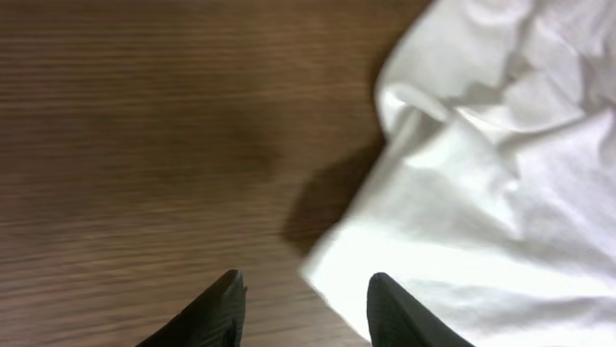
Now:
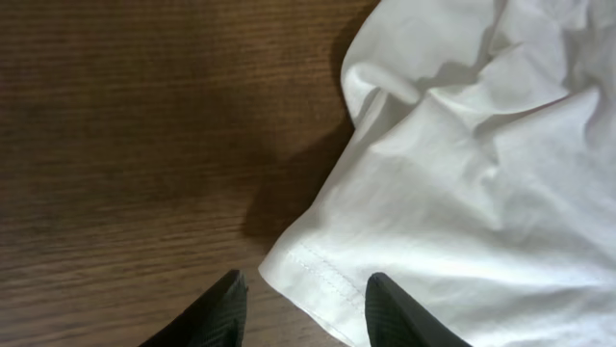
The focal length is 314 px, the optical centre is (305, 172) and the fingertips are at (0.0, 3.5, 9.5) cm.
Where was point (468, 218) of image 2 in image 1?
[491, 228]
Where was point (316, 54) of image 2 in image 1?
[354, 73]
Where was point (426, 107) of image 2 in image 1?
[454, 124]
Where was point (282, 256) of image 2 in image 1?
[319, 260]
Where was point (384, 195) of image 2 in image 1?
[415, 204]
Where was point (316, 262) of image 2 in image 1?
[351, 266]
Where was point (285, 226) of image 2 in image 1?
[321, 232]
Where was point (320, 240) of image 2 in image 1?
[356, 245]
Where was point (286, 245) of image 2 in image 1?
[323, 249]
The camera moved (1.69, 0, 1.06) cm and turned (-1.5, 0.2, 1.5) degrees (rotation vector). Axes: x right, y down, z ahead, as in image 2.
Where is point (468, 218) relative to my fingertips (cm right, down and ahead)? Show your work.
Same point in image 1: (491, 228)
Lens distortion: small
Without the rotation = (491, 228) rotated by (1.5, -0.2, -1.5) degrees = (490, 215)
Parallax in x = 490 - 468 = 22 px
Pixels from centre = 490 - 305 = 185 px
Depth = (focal length * move right - pixels from centre * move ahead) / parallax = (314 * 1.69 - 185 * 1.06) / 22 = (530.66 - 196.1) / 22 = 334.56 / 22 = 15.2 cm
Right of the camera = (x - centre x) * depth / focal length = (468 - 305) * 15.2 / 314 = 7.9 cm
Down from the camera = (y - centre y) * depth / focal length = (218 - 172) * 15.2 / 314 = 2.2 cm
From the fingertips = (right, down, depth) - fingertips = (7.9, 2.2, 15.2) - (0.0, 3.5, 9.5) = (7.9, -1.3, 5.7) cm
Between the fingers? no
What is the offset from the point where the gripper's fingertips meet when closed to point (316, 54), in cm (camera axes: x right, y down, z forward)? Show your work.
Same point in image 1: (354, 73)
Lens distortion: small
Without the rotation = (354, 73) rotated by (1.5, -0.2, -1.5) degrees = (351, 63)
Parallax in x = 351 - 316 = 35 px
Pixels from centre = 351 - 305 = 46 px
Depth = (focal length * move right - pixels from centre * move ahead) / parallax = (314 * 1.69 - 46 * 1.06) / 35 = (530.66 - 48.76) / 35 = 481.9 / 35 = 13.8 cm
Right of the camera = (x - centre x) * depth / focal length = (316 - 305) * 13.8 / 314 = 0.5 cm
Down from the camera = (y - centre y) * depth / focal length = (54 - 172) * 13.8 / 314 = -5.2 cm
From the fingertips = (right, down, depth) - fingertips = (0.5, -5.2, 13.8) - (0.0, 3.5, 9.5) = (0.5, -8.7, 4.3) cm
Between the fingers? no
